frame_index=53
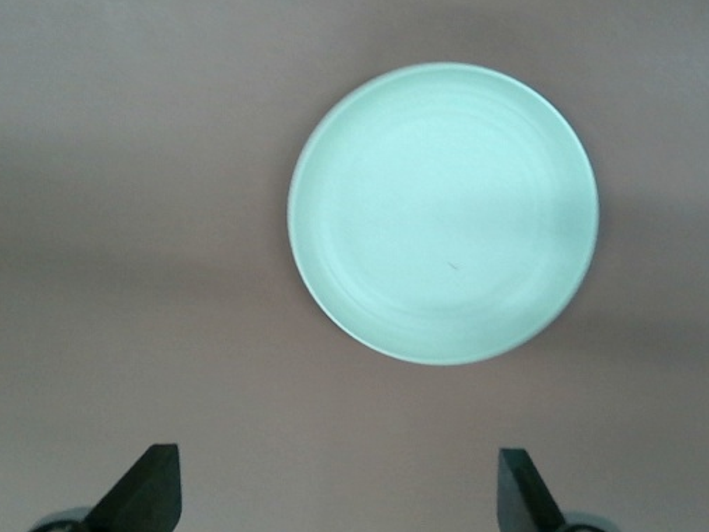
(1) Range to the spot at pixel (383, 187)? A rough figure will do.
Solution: Somewhere near 16 inches.
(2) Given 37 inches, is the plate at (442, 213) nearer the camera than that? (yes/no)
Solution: yes
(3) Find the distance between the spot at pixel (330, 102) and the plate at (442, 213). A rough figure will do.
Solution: ~5 inches
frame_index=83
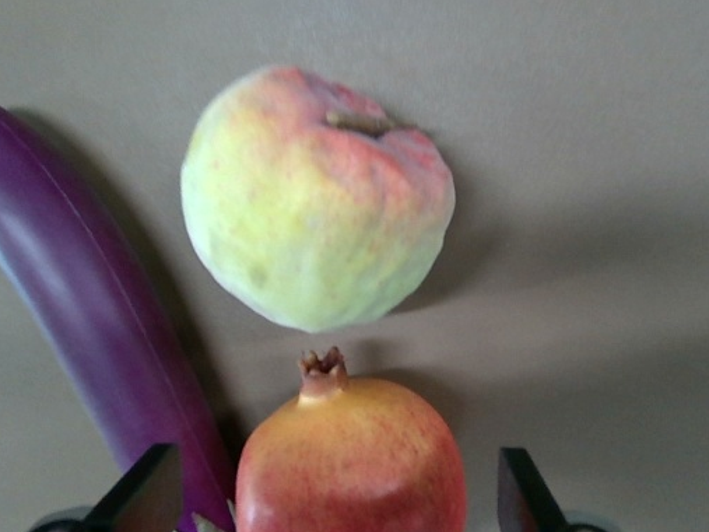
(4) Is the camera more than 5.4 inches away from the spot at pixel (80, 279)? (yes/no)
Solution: yes
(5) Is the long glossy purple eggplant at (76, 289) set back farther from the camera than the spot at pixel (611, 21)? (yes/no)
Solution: yes
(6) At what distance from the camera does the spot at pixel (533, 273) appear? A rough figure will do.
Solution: About 7 inches from the camera.
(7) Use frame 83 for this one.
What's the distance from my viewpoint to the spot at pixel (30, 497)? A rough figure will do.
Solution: The spot at pixel (30, 497) sits about 10 inches away.
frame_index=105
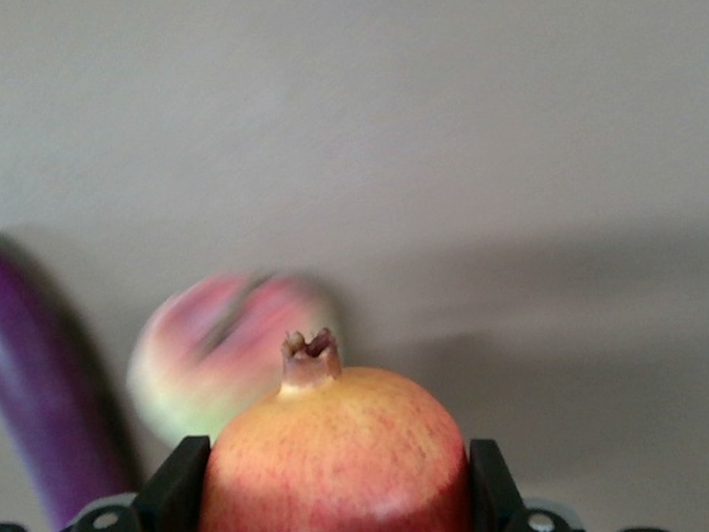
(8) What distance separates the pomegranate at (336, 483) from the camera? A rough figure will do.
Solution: That's 5 inches.
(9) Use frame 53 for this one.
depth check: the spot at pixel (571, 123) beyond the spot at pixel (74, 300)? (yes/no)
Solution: no
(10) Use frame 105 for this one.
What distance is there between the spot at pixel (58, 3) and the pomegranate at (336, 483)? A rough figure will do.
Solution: Close to 11 inches.
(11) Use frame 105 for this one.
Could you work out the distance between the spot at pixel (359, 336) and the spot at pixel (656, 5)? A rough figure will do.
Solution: I get 8 inches.
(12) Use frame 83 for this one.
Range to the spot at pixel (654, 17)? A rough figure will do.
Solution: Looks like 7 inches.
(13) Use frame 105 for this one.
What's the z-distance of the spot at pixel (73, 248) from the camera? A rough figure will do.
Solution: About 11 inches from the camera.
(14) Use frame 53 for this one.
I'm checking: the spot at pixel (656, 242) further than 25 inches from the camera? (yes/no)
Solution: no
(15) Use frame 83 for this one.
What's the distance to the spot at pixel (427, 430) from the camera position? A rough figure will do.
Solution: Somewhere near 7 inches.
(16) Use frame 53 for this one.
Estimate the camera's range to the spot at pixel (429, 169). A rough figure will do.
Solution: It's 16 inches away.
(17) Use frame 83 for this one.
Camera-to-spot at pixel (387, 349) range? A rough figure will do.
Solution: 8 inches, roughly.
